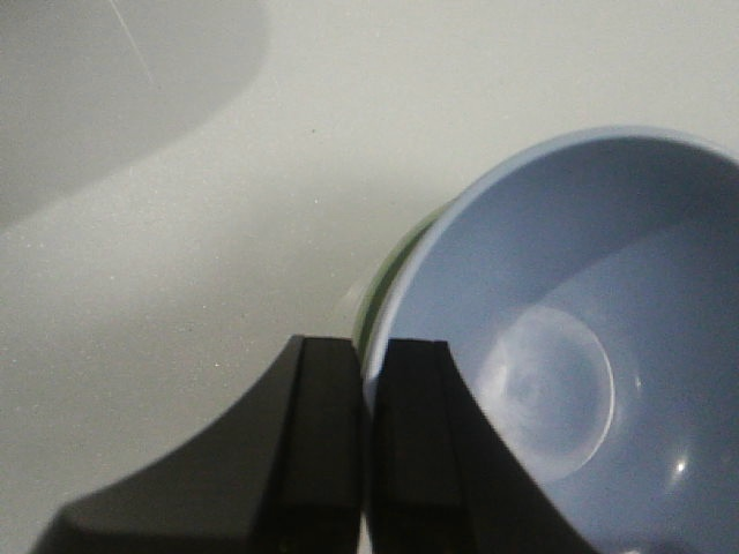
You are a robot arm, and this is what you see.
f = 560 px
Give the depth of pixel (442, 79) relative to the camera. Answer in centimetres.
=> 25.2 cm
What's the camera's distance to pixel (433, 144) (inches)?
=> 9.7 in
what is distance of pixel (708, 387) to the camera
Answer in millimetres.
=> 173 mm
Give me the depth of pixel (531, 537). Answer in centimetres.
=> 6.7 cm
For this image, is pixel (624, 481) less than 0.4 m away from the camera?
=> yes
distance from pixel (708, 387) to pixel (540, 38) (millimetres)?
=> 166 mm
